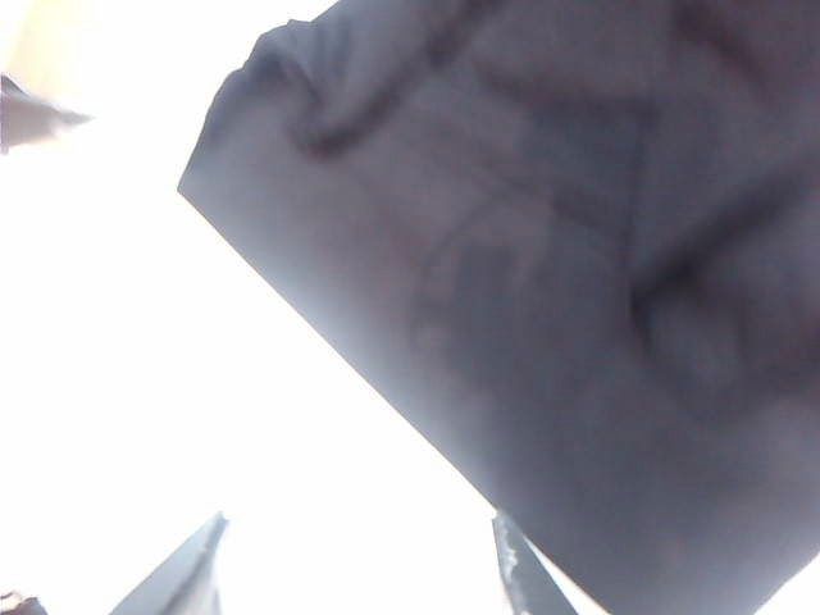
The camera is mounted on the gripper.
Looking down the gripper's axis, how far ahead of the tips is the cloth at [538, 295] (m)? 0.193 metres
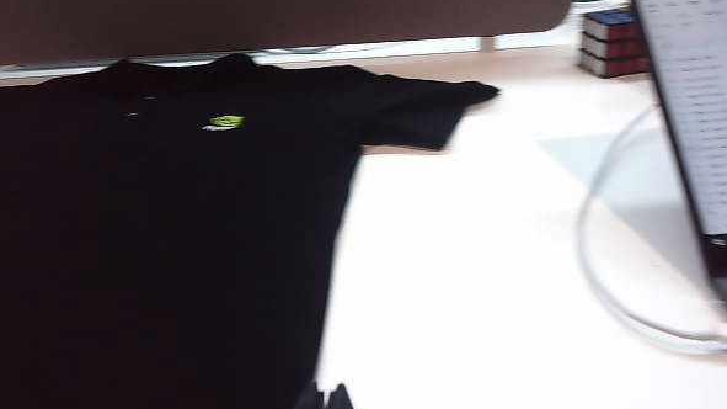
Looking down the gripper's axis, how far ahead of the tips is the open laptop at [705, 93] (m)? 0.245 metres
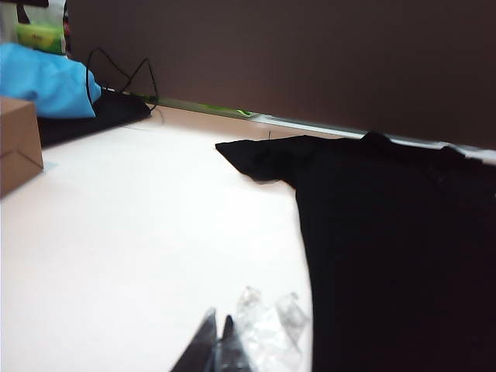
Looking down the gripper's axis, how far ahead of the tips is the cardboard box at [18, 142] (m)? 0.310 metres
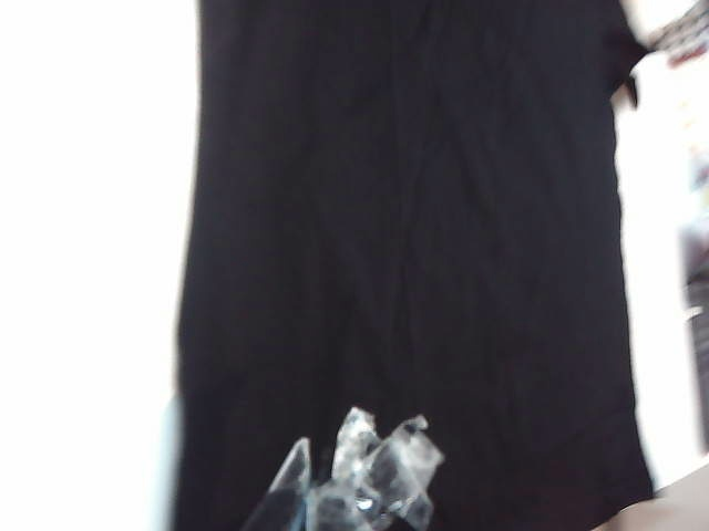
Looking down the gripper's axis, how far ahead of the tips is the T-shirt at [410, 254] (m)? 0.172 metres
